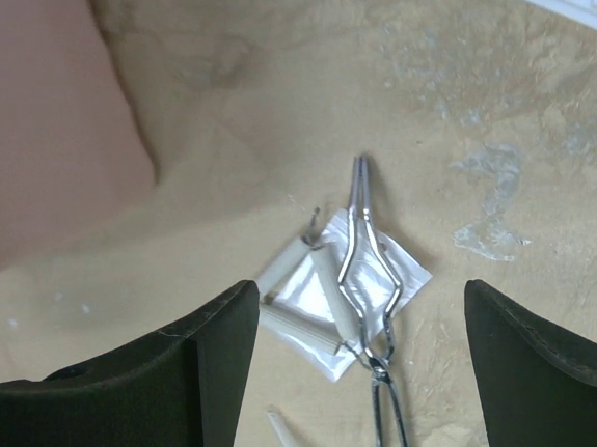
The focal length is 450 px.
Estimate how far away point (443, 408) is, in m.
0.265
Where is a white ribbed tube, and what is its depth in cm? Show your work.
Location: (343, 312)
Edges: (319, 248), (354, 343)
Apparent span = sqrt((354 - 319)**2 + (343 - 248)**2) = 101 px
Real span ~ 5.8 cm
Distance from the camera = focal length * real span / apparent span = 450 * 5.8 / 101 = 25.8 cm
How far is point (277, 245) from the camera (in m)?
0.256
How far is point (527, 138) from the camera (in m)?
0.208
